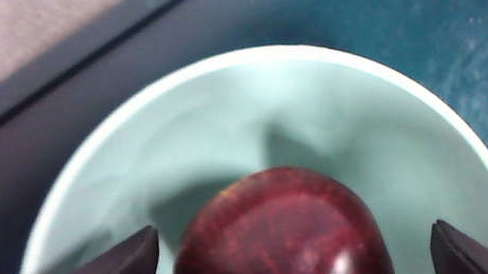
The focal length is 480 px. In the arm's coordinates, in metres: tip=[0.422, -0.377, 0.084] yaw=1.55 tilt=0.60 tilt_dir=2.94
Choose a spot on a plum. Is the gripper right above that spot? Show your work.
Plum: pixel (288, 273)
Where the gripper would land: (300, 236)
Offset right in the image: about -0.004 m
Offset up in the image: about -0.008 m
Image right, in the arm's axes = (cos(yaw), sin(yaw)) = (cos(1.55), sin(1.55)) = (0.021, 1.000)
Image up, in the arm's axes = (-sin(yaw), cos(yaw)) = (-1.000, 0.021)
Move = offset right * image right + offset up * image up = -0.004 * (0.021, 1.000) + (-0.008) * (-1.000, 0.021) = (0.008, -0.004) m
Goal = tip + move = (0.422, -0.377) + (0.008, -0.004) = (0.430, -0.381) m
Distance to move = sqrt(0.008^2 + (-0.004)^2) = 0.009 m
Lined up (within 0.02 m)? 0.009 < 0.02, so yes
